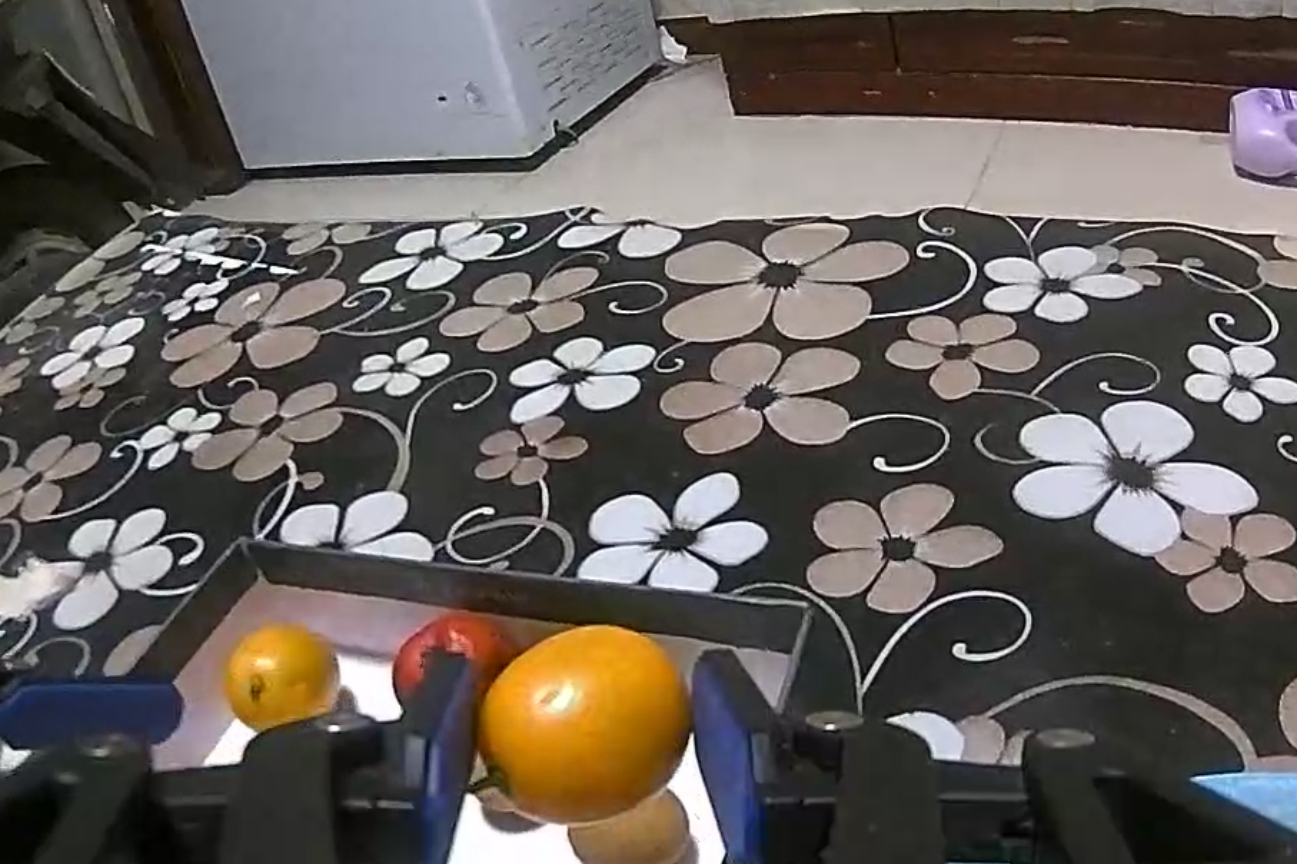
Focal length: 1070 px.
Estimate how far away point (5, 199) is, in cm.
127.0
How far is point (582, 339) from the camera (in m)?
0.44
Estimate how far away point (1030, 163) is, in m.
1.47
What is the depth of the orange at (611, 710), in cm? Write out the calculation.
True size ~ 2.6 cm
Edges: (501, 773), (676, 674)
Size in the image = sqrt((676 - 501)**2 + (773 - 674)**2) = 201 px
Depth = focal length * true size / size in the image = 1070 * 2.6 / 201 = 13.8 cm
